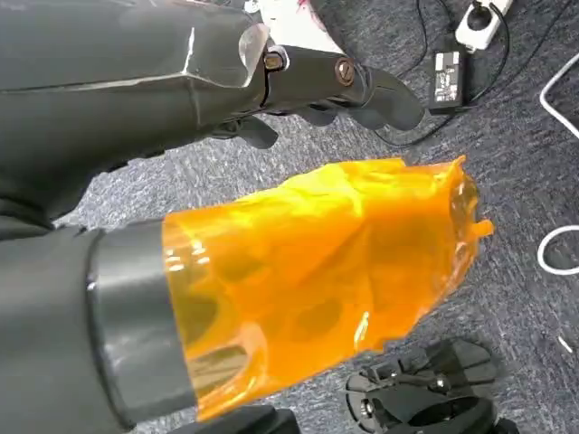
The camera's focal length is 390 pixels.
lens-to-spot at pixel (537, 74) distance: 22.9 inches
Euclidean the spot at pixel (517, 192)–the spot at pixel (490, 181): 1.7 inches
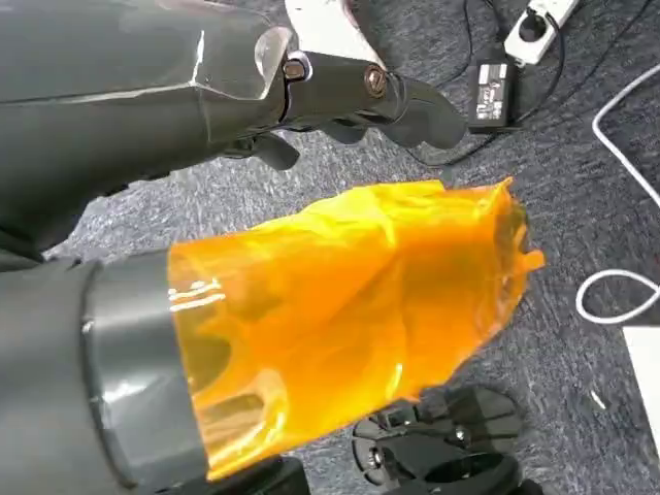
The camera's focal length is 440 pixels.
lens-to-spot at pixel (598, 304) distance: 22.2 inches
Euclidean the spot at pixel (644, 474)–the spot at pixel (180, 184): 35.3 inches
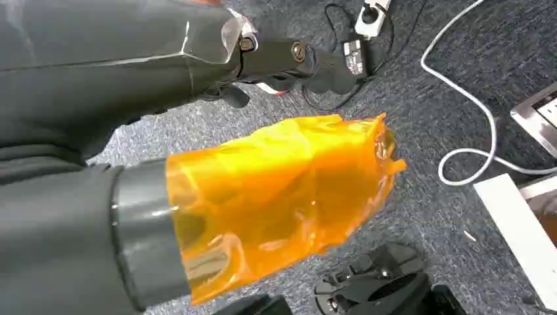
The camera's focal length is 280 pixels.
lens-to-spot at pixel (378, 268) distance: 22.8 inches
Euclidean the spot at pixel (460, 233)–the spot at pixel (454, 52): 14.9 inches
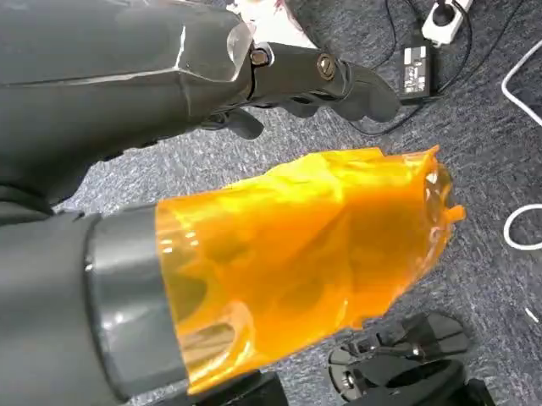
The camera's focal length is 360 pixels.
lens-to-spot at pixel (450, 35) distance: 24.4 inches
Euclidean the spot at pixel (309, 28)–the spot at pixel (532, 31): 16.9 inches
